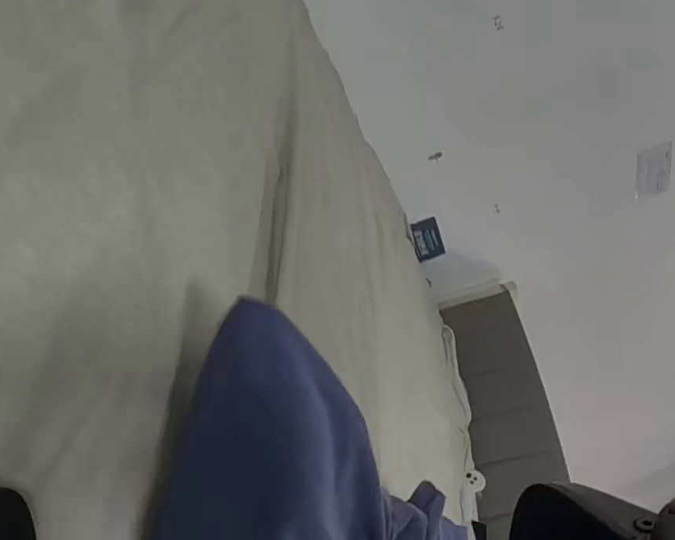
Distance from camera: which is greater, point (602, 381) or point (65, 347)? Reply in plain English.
It would be point (602, 381).
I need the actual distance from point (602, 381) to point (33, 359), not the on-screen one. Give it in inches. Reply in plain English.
It's about 109.6 inches.
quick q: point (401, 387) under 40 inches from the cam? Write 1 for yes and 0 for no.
1
